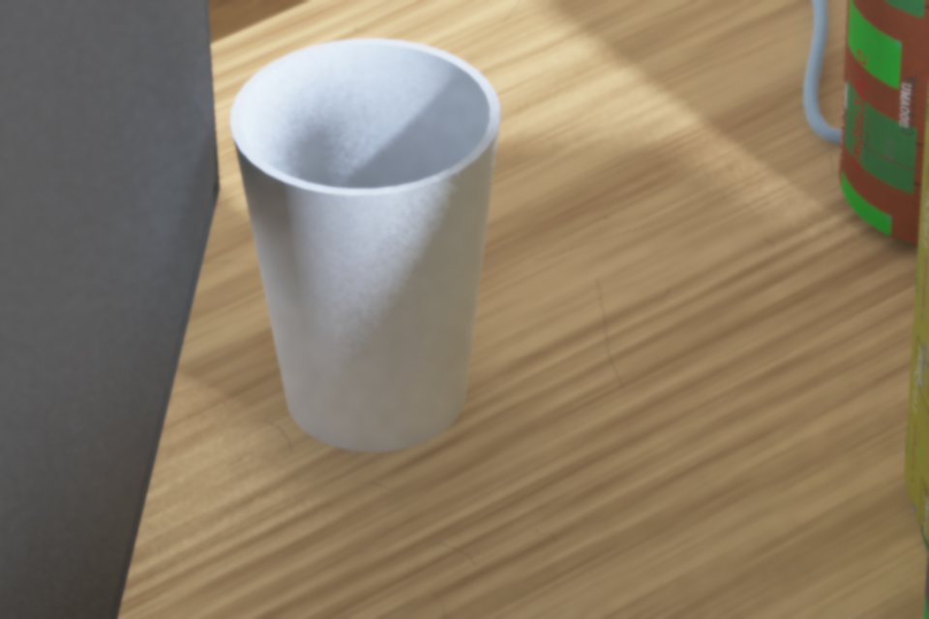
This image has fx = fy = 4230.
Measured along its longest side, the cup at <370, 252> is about thirteen centimetres.
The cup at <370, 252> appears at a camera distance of one hundred twenty-seven centimetres.
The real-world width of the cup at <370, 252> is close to seven centimetres.
